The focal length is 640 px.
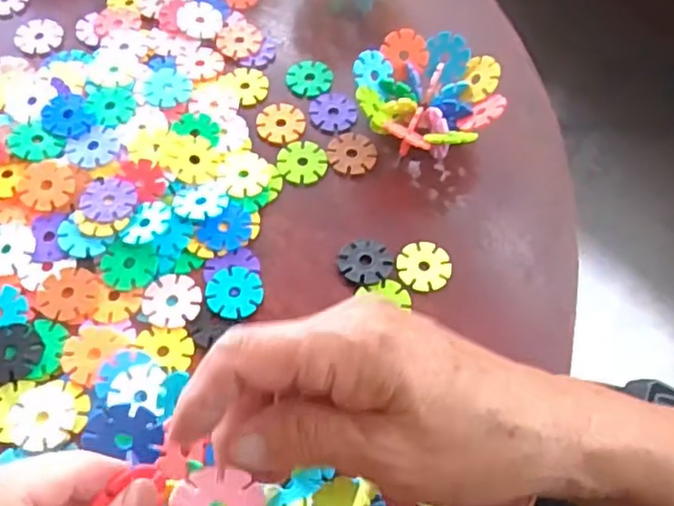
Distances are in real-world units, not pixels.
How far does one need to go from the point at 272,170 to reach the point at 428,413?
0.24 meters

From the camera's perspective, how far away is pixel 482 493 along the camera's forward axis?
18.8cm

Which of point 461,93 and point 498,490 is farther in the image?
point 461,93

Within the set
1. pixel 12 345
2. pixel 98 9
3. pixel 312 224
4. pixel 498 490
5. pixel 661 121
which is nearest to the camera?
pixel 498 490

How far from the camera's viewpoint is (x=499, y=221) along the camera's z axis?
394 millimetres

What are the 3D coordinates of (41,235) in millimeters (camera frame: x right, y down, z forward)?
(-170, -10, 367)

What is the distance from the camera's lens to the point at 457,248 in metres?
0.38

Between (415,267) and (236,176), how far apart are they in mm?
122

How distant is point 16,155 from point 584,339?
2.669 feet

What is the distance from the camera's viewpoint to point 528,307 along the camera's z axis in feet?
1.19

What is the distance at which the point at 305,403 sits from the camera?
20.4 centimetres

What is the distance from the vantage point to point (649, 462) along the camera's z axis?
19.4cm

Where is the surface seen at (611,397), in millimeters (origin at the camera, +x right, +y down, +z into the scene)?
(91, 48, 213)

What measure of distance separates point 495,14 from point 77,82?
30.2cm

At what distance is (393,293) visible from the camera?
365 mm

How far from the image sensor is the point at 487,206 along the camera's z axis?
408mm

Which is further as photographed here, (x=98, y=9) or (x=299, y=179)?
(x=98, y=9)

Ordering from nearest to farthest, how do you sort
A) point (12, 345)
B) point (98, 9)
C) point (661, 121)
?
point (12, 345), point (98, 9), point (661, 121)

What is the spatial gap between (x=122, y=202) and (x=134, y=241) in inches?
1.11

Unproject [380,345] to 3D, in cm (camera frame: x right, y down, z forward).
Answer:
(1.3, 2.8, 19.0)

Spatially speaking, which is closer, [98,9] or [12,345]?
[12,345]

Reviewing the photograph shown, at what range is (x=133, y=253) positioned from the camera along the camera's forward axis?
361 mm

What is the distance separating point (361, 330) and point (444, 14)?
35.9 cm
